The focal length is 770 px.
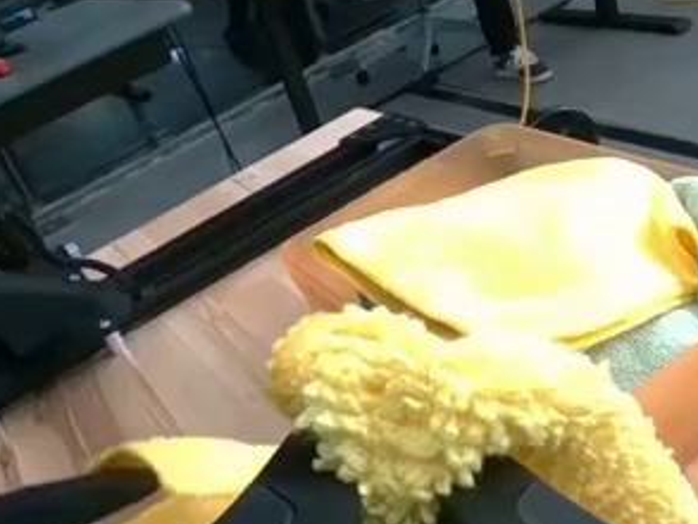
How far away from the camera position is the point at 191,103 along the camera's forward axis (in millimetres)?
3469

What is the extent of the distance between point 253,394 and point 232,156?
2.837 metres

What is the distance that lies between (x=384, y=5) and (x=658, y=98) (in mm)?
1454

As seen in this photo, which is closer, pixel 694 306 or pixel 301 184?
pixel 694 306

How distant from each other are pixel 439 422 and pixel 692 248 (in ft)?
1.051

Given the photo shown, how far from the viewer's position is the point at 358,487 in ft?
0.244

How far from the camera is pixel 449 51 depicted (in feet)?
11.026

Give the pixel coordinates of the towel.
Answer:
(458, 415)

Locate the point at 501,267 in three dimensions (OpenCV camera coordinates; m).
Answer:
(0.072, 0.003, 0.375)

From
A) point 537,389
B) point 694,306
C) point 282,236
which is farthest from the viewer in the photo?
point 282,236

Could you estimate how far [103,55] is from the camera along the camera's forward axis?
0.871 metres

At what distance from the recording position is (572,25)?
342.9cm

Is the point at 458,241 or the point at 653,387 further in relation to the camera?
the point at 458,241

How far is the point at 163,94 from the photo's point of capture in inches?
134.35

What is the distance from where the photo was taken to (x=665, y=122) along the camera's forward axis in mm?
2465

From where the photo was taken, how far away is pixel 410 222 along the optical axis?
0.431 m

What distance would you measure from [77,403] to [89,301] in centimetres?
33.9

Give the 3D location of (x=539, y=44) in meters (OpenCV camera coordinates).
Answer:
(0.805, -0.926, 3.374)
